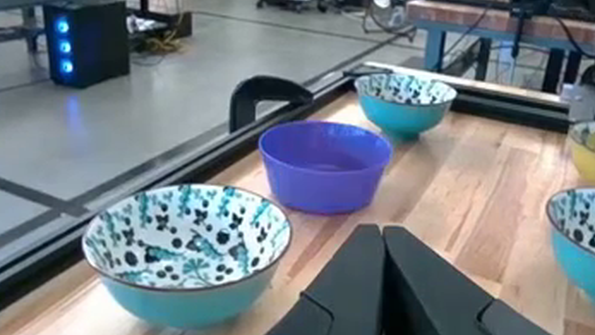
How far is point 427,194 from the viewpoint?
51.3 cm

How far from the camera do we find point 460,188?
531 mm

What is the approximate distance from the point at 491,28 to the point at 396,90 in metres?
1.11

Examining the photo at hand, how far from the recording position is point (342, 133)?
547 millimetres

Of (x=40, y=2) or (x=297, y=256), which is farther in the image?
(x=40, y=2)

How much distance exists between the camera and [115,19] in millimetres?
3652

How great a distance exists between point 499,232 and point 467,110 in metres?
0.32

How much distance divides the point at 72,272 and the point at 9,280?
38 millimetres

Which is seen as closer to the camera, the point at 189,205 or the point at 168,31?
the point at 189,205

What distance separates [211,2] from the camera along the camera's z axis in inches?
213.76

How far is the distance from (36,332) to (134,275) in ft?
0.20

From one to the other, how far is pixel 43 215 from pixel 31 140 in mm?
762

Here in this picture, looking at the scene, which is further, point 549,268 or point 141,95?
point 141,95

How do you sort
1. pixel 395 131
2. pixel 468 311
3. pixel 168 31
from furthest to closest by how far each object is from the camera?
pixel 168 31 → pixel 395 131 → pixel 468 311

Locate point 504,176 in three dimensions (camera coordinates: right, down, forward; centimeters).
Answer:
(21.5, 0.9, 56.0)

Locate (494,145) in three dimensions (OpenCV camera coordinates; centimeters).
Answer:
(23.1, -2.6, 63.5)

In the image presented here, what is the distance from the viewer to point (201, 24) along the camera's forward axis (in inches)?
200.86

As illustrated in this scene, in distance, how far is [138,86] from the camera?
3.58m

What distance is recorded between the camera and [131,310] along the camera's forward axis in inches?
12.26

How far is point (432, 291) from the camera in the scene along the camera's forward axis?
7.7 centimetres

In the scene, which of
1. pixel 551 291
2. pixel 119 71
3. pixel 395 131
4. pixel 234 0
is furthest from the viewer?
pixel 234 0

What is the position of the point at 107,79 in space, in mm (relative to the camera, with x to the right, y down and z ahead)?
(-1225, -567, 3683)

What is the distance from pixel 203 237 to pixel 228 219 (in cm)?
2.2
